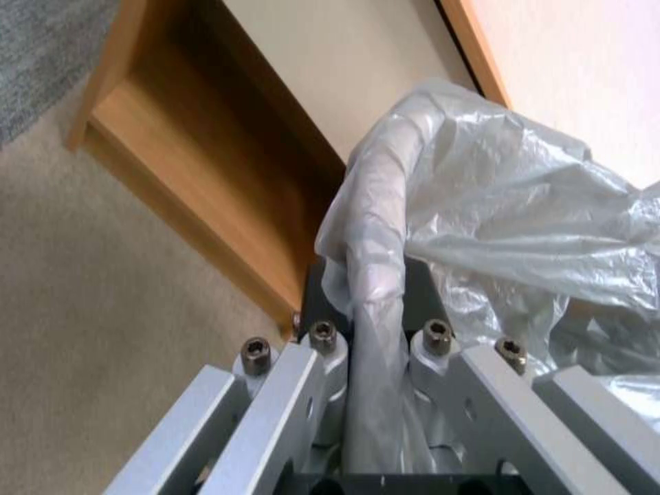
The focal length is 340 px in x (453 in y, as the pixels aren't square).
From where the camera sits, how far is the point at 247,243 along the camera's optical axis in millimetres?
521

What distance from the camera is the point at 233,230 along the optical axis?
0.51m

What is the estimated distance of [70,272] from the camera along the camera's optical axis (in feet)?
1.27

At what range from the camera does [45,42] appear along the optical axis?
17.72 inches

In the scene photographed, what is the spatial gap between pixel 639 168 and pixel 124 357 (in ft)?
3.18

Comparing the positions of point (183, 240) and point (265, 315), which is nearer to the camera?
point (183, 240)

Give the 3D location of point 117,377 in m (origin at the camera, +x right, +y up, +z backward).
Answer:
(-0.249, -0.115, -0.392)

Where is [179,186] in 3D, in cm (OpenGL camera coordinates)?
(-20.5, 6.2, -45.7)

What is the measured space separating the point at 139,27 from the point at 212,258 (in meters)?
0.25

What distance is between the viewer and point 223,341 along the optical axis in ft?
1.68

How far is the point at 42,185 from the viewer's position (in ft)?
1.29

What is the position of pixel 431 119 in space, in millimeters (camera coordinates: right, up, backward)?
(34, 32, -113)

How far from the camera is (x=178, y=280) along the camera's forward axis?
0.48 m

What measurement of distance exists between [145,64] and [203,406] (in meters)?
0.51

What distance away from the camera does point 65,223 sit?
39.9cm

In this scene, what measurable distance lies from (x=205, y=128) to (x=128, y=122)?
117mm

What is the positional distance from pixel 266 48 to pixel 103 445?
1.177 feet

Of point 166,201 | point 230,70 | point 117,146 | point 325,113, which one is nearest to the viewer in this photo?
point 325,113

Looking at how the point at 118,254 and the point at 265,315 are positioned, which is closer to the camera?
the point at 118,254

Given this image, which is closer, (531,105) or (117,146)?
(117,146)

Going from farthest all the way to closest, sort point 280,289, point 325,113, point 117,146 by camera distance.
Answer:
1. point 280,289
2. point 117,146
3. point 325,113

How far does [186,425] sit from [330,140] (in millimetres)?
324

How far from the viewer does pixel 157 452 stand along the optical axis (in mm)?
66
